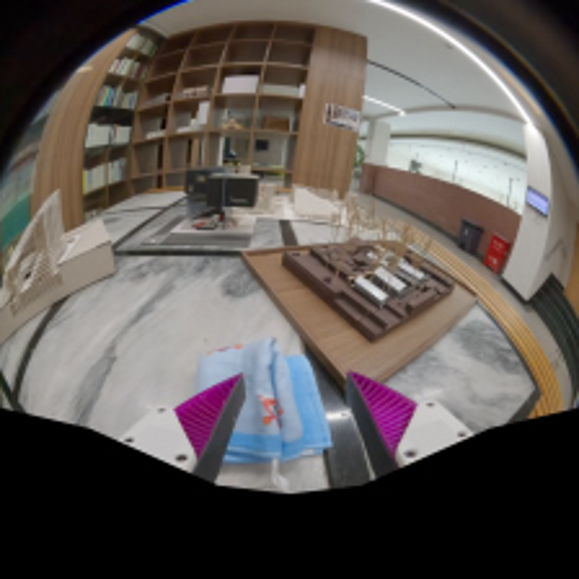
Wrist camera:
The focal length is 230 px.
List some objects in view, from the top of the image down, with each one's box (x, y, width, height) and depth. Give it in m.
1. book: [196, 101, 13, 23]; 1.876 m
2. black monitor: [186, 165, 39, 52]; 0.710 m
3. black monitor: [207, 173, 51, 36]; 0.609 m
4. white architectural model: [292, 186, 49, 36]; 1.047 m
5. dark trash bin: [458, 220, 25, 36]; 2.846 m
6. brown architectural model: [282, 238, 173, 103]; 0.419 m
7. wooden board: [243, 246, 233, 139]; 0.348 m

